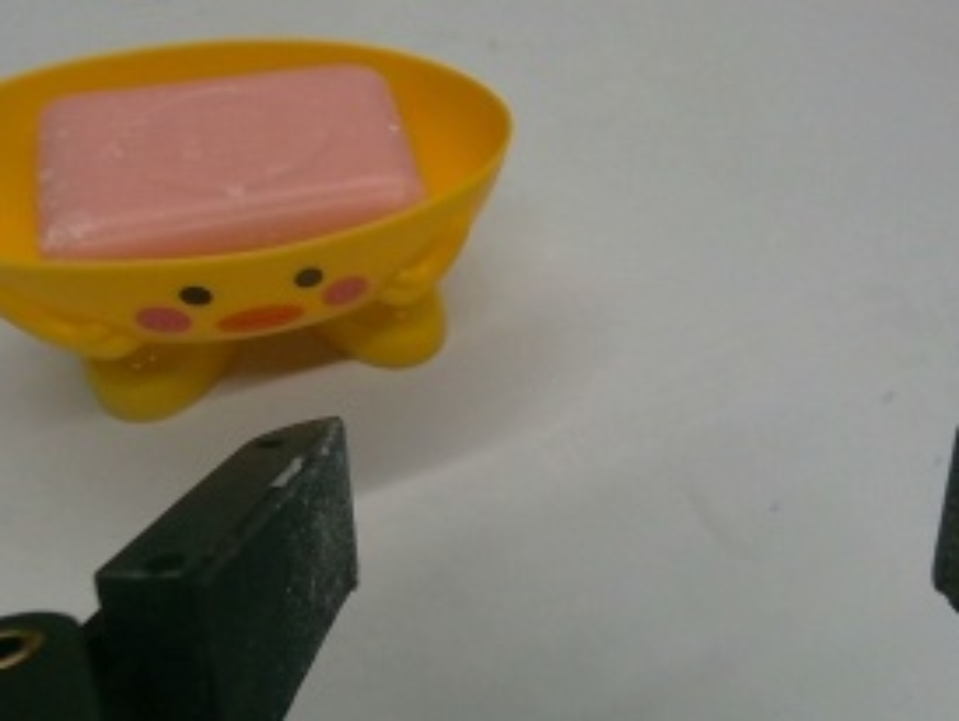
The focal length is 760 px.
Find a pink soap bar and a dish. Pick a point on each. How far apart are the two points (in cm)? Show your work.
Pink soap bar: pixel (225, 159), depth ≈ 15.7 cm
Dish: pixel (204, 278), depth ≈ 14.2 cm
Offset across the image ≈ 2.8 cm
Depth offset = 15.7 - 14.2 = 1.5 cm
Distance = √(offset across the image² + depth offset²) = √(2.8² + 1.5²) = 3.2 cm
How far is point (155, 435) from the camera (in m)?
0.181
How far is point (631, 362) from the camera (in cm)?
21.1
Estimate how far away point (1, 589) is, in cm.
15.7
